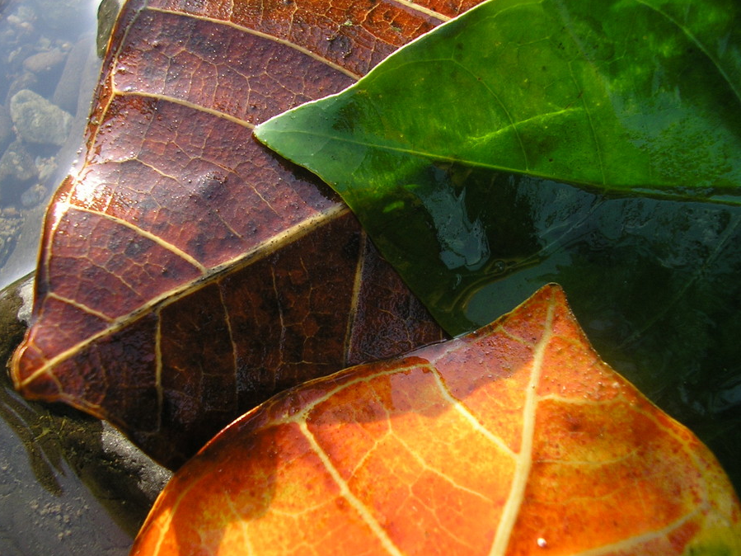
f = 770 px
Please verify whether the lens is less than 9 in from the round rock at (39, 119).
nope
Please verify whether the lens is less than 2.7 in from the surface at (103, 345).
nope
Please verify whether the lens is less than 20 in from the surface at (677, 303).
yep
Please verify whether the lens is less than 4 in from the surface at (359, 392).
nope
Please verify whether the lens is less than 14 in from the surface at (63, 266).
yep
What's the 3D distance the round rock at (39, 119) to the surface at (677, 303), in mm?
I get 230 mm.
